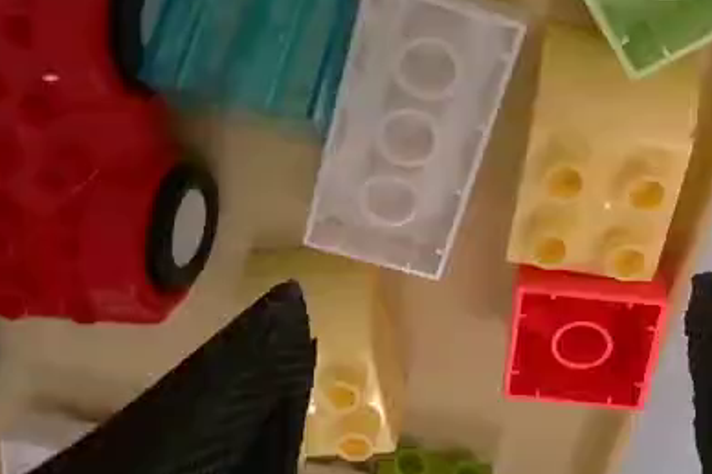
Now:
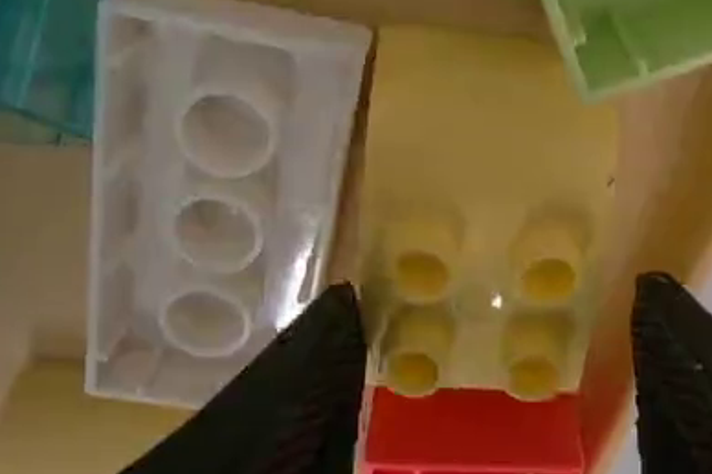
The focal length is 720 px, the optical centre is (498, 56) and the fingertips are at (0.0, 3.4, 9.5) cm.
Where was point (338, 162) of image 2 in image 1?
[500, 94]
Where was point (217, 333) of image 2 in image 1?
[396, 211]
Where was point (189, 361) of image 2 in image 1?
[372, 229]
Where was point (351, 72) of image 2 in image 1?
[514, 37]
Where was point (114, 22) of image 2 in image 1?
out of view
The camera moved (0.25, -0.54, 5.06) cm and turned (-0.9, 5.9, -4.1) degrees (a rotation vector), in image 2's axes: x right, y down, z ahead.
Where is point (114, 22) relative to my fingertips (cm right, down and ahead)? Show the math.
In image 1: out of view, so can't triangulate
Depth by eye ≈ 8.8 cm
Right of the camera = (x − centre x) × depth / focal length = (114 − 498) × 8.8 / 720 = -4.7 cm
Down from the camera = (y − centre y) × depth / focal length = (22 − 56) × 8.8 / 720 = -0.4 cm
Offset = (right, down, depth) − fingertips = (-4.7, -0.4, 8.8) − (0.0, 3.4, 9.5) = (-4.7, -3.8, -0.7) cm
Between the fingers? no
